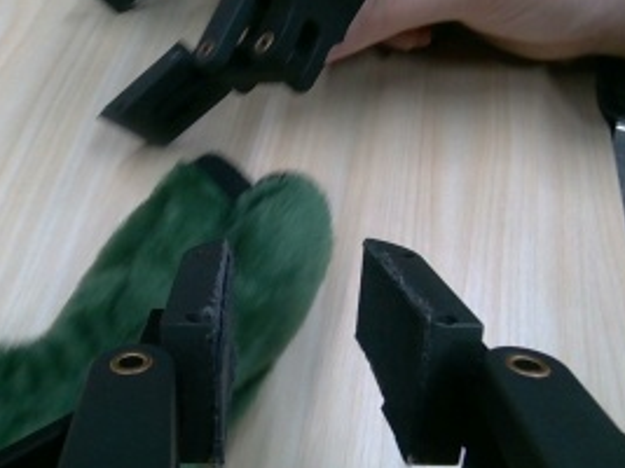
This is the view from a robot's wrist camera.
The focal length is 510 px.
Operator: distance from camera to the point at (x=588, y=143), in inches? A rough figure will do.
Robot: 9
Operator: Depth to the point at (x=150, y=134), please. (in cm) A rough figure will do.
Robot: 18
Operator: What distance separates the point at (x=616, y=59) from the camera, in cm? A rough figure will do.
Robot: 23
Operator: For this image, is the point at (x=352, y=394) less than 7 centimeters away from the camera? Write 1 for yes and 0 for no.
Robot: 0
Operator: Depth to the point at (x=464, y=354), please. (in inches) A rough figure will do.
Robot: 3
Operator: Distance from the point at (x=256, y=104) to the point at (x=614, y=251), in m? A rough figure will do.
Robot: 0.14
